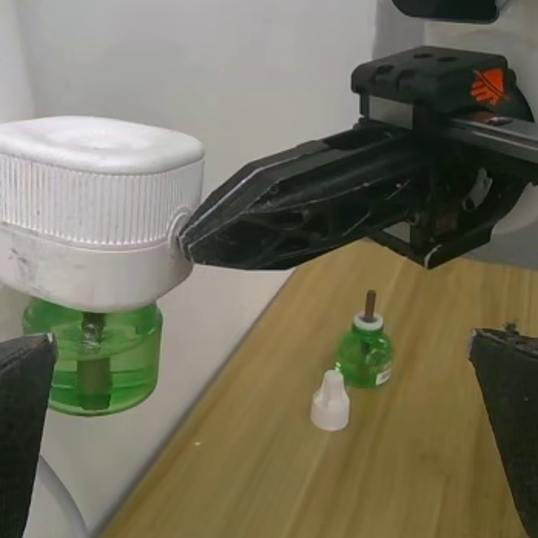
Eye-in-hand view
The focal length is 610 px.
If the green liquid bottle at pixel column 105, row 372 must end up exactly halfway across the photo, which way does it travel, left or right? right
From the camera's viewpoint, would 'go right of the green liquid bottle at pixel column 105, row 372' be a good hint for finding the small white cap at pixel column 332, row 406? yes
